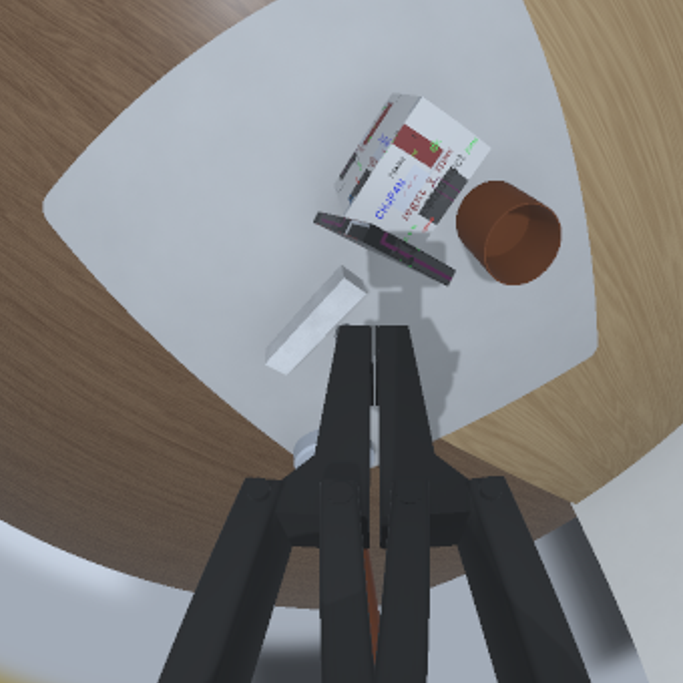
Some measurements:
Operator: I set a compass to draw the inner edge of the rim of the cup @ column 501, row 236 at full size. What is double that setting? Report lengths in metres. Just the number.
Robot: 0.058
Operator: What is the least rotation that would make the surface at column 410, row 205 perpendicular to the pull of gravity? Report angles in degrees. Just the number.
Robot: 0
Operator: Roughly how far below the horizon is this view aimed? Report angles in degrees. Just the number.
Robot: 50
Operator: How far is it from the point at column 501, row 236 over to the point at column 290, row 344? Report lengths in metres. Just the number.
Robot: 0.181
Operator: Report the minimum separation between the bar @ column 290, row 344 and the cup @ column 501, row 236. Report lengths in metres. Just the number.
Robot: 0.080
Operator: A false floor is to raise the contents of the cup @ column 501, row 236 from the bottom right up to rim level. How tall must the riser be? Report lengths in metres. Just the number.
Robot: 0.042
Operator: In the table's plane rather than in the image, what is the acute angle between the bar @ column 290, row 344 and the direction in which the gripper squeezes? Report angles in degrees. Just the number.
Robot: 46
